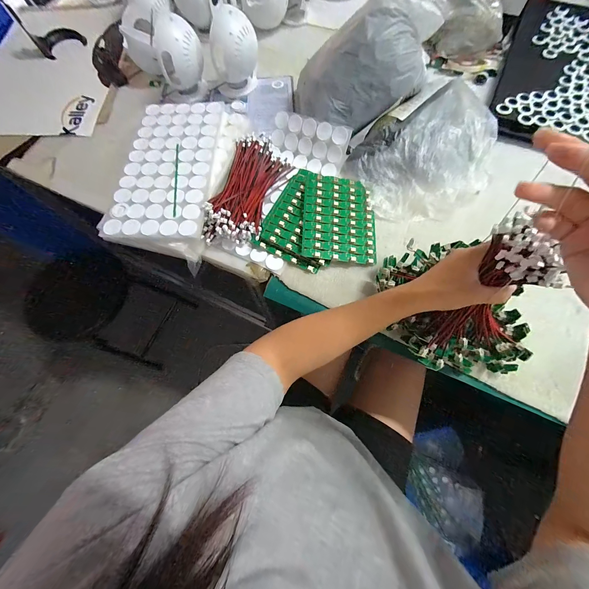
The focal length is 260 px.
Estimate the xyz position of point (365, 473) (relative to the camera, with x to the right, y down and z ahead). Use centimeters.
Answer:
(8.5, 21.3, 30.5)

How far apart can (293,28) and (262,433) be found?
37.05 inches

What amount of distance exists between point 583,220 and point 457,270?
0.362 feet

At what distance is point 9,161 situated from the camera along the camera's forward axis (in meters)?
0.541

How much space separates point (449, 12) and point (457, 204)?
18.54 inches

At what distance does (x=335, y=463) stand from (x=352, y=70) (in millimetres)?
586

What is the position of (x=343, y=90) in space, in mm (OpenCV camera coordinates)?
(84, -350, 438)

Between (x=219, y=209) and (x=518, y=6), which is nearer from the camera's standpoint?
(x=219, y=209)

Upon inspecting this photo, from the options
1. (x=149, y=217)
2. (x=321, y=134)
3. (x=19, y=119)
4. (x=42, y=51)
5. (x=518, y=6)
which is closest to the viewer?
(x=149, y=217)

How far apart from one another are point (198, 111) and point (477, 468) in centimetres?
119.1

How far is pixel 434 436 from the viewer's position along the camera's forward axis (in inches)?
34.57

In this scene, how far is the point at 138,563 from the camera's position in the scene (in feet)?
0.490

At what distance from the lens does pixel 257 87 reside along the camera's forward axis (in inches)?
23.66

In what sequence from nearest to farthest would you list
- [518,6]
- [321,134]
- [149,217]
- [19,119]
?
[149,217] < [321,134] < [518,6] < [19,119]

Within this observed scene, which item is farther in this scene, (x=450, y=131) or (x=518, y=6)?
(x=518, y=6)

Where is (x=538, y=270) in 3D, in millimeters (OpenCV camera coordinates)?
(218, -21, 228)

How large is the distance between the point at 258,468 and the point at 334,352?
0.540ft

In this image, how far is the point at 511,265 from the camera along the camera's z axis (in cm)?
23.1

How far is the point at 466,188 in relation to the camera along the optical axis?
0.456m

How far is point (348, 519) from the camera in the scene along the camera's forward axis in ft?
0.816

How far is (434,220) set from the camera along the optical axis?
45.1cm

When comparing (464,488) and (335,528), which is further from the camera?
(464,488)

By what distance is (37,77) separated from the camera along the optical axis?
2.339 ft
